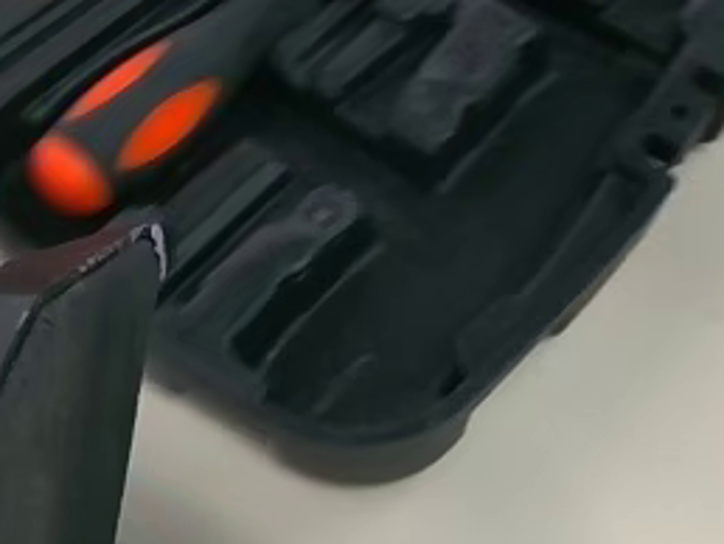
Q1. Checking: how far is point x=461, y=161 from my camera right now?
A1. about 27.8 centimetres

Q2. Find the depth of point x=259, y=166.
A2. about 27.2 centimetres

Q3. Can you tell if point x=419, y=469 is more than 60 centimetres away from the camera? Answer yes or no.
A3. no

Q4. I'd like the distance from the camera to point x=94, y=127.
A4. about 26.5 centimetres

